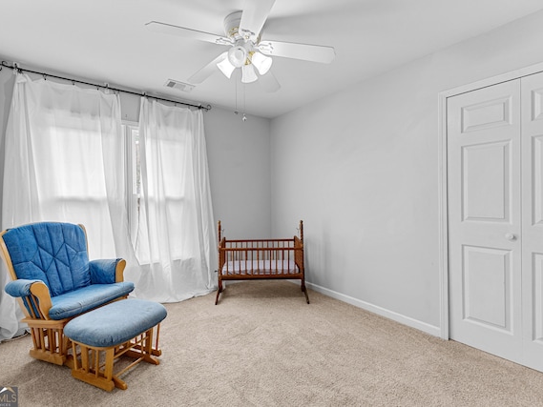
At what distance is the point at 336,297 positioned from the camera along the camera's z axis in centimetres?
348

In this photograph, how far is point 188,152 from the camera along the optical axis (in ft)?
11.9

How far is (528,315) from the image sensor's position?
6.87 ft

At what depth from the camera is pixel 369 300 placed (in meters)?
3.12

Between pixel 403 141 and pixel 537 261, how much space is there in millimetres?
1362

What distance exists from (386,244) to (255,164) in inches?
87.9

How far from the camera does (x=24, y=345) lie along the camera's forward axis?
91.0 inches

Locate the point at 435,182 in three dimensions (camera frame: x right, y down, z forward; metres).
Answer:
(1.41, -0.18, 2.57)

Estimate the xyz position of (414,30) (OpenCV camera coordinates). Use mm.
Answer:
(1065, -1295, 2215)

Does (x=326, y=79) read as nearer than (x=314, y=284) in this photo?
Yes

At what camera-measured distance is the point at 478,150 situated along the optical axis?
2.33 m

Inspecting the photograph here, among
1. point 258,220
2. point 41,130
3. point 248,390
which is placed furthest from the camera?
point 258,220

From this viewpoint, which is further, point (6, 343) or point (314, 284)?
point (314, 284)

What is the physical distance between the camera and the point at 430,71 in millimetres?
2579

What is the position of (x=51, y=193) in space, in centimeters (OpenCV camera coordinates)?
(-208, -9, 269)

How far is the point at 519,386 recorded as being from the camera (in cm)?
187

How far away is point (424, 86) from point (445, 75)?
6.9 inches

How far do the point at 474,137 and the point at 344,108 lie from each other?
139cm

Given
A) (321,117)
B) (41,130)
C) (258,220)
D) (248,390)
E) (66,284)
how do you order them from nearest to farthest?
1. (248,390)
2. (66,284)
3. (41,130)
4. (321,117)
5. (258,220)

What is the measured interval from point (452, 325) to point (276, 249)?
183 cm

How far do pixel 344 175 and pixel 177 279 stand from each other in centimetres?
234

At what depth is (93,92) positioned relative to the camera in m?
2.98

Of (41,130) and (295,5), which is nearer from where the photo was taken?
(295,5)
